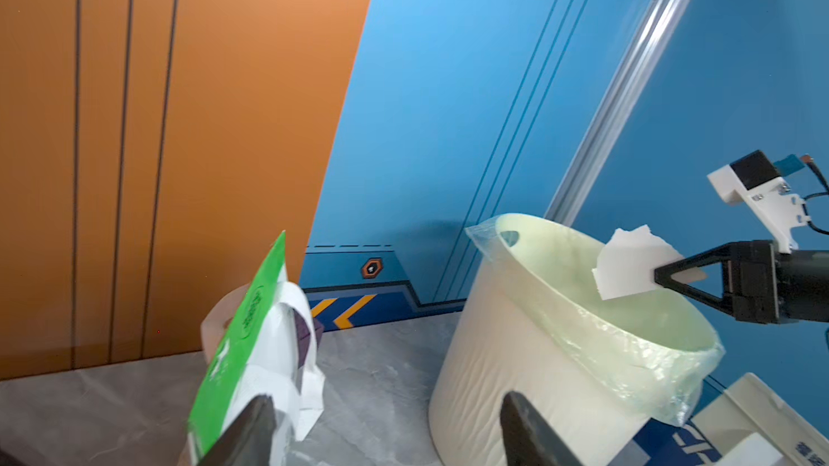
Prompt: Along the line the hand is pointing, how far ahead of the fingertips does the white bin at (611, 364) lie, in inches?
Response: ~7.4 in

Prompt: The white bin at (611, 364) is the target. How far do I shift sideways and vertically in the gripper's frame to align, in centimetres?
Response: right: 20.8 cm, down: 19.9 cm

